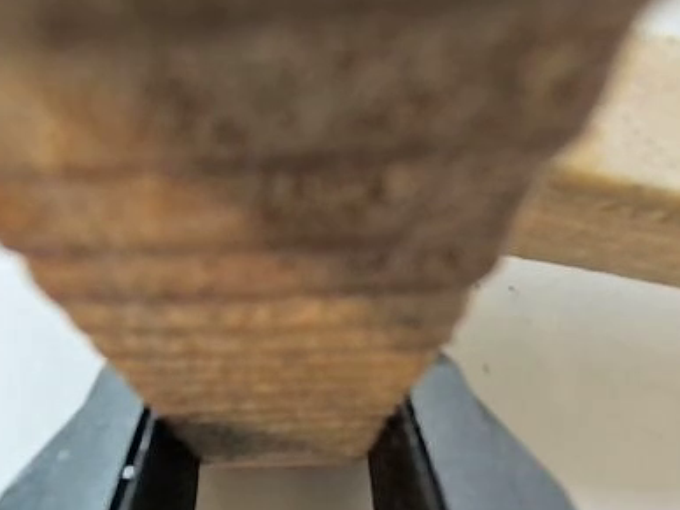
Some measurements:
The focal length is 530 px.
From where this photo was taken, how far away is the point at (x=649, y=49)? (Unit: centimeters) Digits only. 9.2
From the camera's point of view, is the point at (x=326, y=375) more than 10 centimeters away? No.
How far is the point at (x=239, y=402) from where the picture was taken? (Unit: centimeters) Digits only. 6.3
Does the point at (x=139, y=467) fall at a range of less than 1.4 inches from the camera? No.
